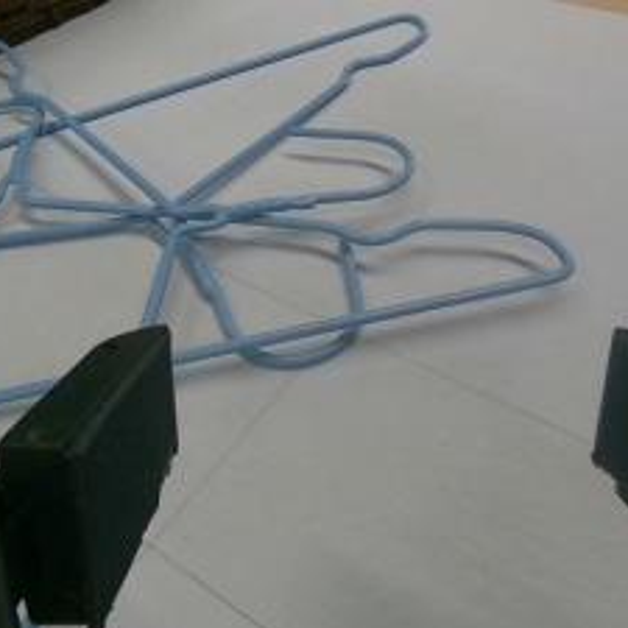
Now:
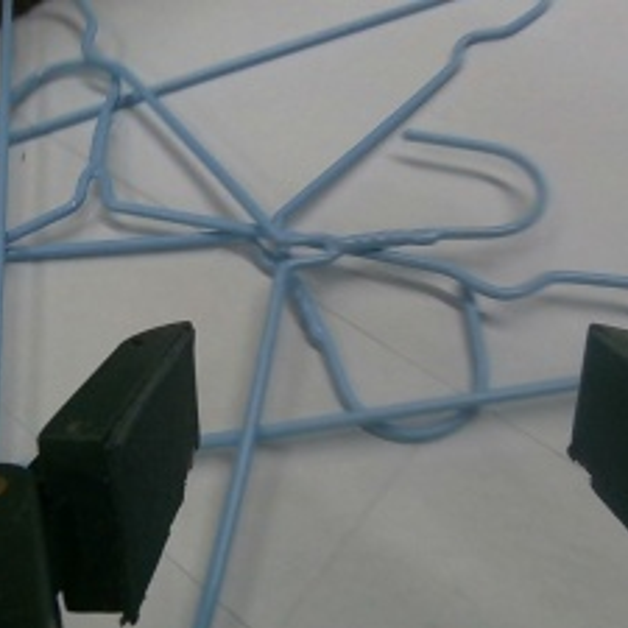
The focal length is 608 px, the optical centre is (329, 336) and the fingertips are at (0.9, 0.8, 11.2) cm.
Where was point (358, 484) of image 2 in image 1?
[241, 406]
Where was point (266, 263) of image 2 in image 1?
[164, 237]
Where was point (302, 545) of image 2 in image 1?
[186, 459]
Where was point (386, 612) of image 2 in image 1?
[264, 510]
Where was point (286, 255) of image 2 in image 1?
[180, 226]
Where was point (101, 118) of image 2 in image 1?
[23, 139]
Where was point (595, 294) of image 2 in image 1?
[460, 240]
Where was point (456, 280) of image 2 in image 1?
[333, 235]
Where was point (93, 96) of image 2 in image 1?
[20, 126]
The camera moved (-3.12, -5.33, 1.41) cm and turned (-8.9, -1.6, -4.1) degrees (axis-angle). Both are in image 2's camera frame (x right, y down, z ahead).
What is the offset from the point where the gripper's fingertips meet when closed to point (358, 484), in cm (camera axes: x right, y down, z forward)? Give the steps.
Match in image 1: (241, 406)
Lens distortion: small
With the camera's turn undone = (241, 406) rotated by (8.9, 1.6, 4.1) degrees = (257, 305)
Parallax in y = 305 - 484 = -179 px
Pixels from centre = 305 - 336 = -31 px
Depth = (focal length · move down - pixels from centre · move ahead) / parallax = (608 · (-5.33) - (-31) · 1.41) / (-179) = (-3240.64 - (-43.71)) / (-179) = -3196.93 / (-179) = 17.9 cm
Right of the camera = (x - centre x) · depth / focal length = (358 - 329) · 17.9 / 608 = 0.9 cm
Down from the camera = (y - centre y) · depth / focal length = (484 - 336) · 17.9 / 608 = 4.4 cm
From the fingertips = (right, down, depth) - fingertips = (0.9, 4.4, 17.9) - (0.9, 0.8, 11.2) = (0.0, 3.6, 6.7) cm
Would closing now pinch that exact spot? no
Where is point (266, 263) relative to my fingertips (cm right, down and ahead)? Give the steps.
Match in image 1: (164, 237)
Lens distortion: small
With the camera's turn undone = (164, 237) rotated by (8.9, 1.6, 4.1) degrees = (187, 126)
Parallax in y = 126 - 263 = -137 px
Pixels from centre = 126 - 336 = -210 px
Depth = (focal length · move down - pixels from centre · move ahead) / parallax = (608 · (-5.33) - (-210) · 1.41) / (-137) = (-3240.64 - (-296.1)) / (-137) = -2944.54 / (-137) = 21.5 cm
Right of the camera = (x - centre x) · depth / focal length = (266 - 329) · 21.5 / 608 = -2.2 cm
Down from the camera = (y - centre y) · depth / focal length = (263 - 336) · 21.5 / 608 = -2.6 cm
From the fingertips = (right, down, depth) - fingertips = (-2.2, -2.6, 21.5) - (0.9, 0.8, 11.2) = (-3.1, -3.4, 10.3) cm
Would closing now pinch that exact spot? no
